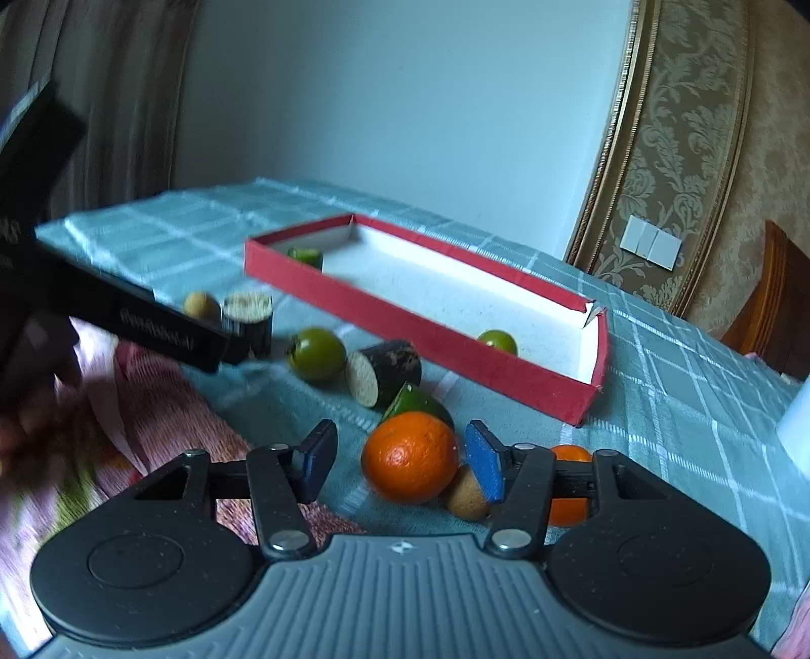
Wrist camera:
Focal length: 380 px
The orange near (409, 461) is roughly 4 cm across.
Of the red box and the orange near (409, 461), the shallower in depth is the orange.
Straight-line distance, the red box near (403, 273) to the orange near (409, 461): 28 cm.
